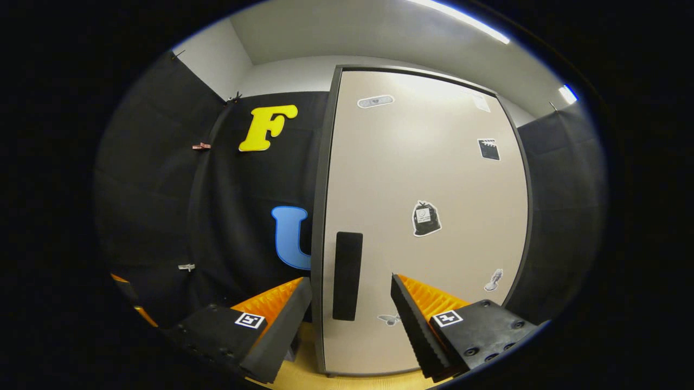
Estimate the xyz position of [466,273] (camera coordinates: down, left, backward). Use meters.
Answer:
(0.127, -0.177, -0.192)

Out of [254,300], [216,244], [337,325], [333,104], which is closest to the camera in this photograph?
[254,300]

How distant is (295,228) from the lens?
0.677 meters

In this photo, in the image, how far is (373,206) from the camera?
0.723 ft

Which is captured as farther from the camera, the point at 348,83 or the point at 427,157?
the point at 348,83

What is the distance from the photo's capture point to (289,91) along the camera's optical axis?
0.818 m

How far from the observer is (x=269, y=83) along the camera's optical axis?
81.8cm

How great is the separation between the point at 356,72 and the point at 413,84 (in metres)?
0.115

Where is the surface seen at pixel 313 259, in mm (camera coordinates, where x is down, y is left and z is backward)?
(94, 48, -221)

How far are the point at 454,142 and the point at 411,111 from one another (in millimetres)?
89

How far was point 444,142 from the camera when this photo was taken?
0.219 m

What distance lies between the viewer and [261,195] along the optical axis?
680 mm

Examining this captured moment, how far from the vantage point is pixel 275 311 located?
0.261 feet

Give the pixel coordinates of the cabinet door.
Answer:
[434,179]

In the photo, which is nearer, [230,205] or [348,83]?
[348,83]

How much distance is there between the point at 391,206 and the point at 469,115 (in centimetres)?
24.3

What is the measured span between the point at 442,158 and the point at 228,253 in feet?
3.010

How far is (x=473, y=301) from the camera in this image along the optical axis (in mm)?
182
